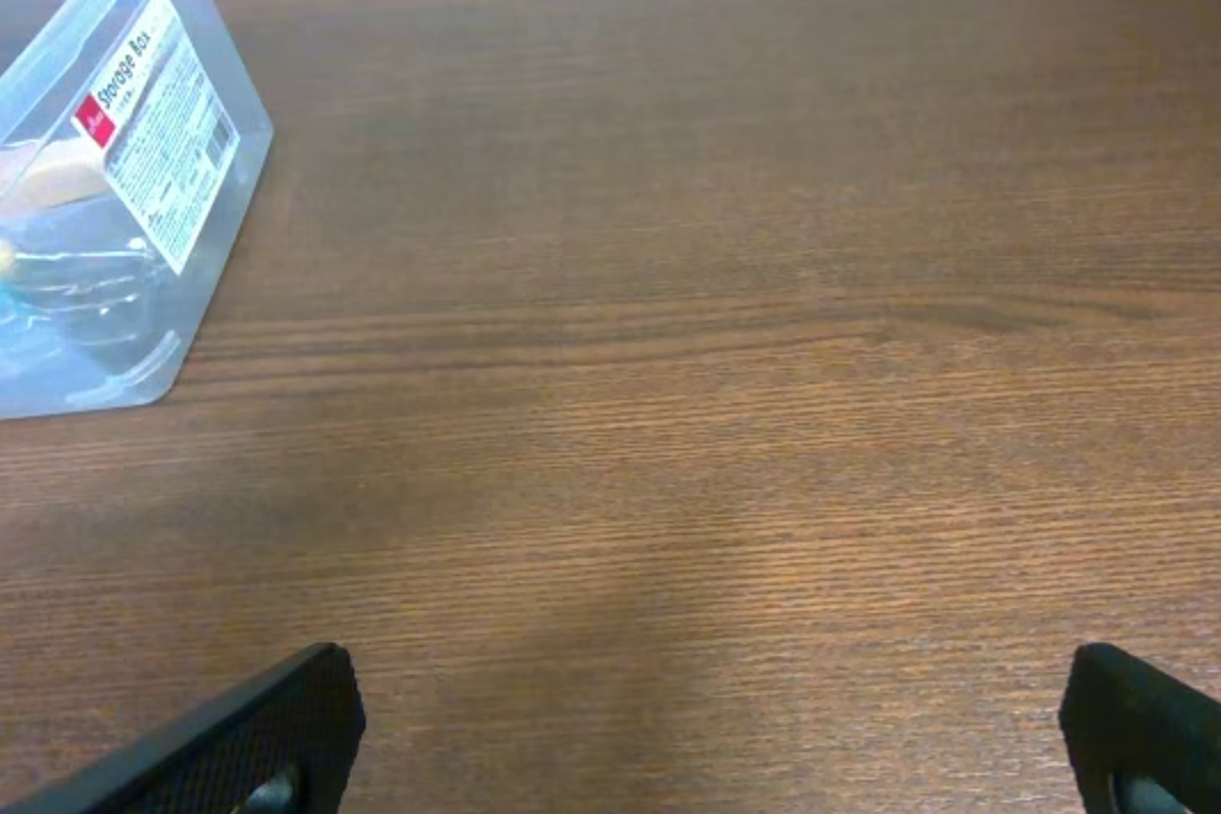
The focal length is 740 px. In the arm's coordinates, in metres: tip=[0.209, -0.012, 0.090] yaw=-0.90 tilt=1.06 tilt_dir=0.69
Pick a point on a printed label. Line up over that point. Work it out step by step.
Printed label: at (152, 117)
Where the gripper would land: (714, 804)
Gap right in the image ~ -0.181 m
Gap up in the image ~ 0.188 m
Image right, in the arm's axes = (cos(yaw), sin(yaw)) = (cos(-0.90), sin(-0.90)) = (0.622, -0.783)
Image up, in the arm's axes = (-sin(yaw), cos(yaw)) = (0.783, 0.622)
Move = gap right * image right + gap up * image up = -0.181 * (0.622, -0.783) + 0.188 * (0.783, 0.622) = (0.035, 0.259) m
Goal = tip + move = (0.209, -0.012) + (0.035, 0.259) = (0.244, 0.247) m
Length of the move = sqrt(0.035**2 + 0.259**2) = 0.261 m
Lined up already (within 0.02 m)? 0.261 >= 0.02, so no
